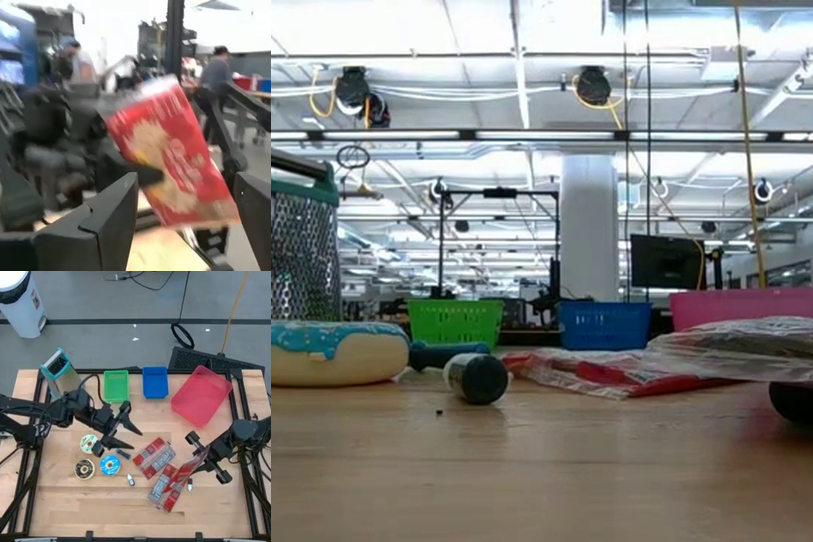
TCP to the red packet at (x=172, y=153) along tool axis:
0.143 metres.
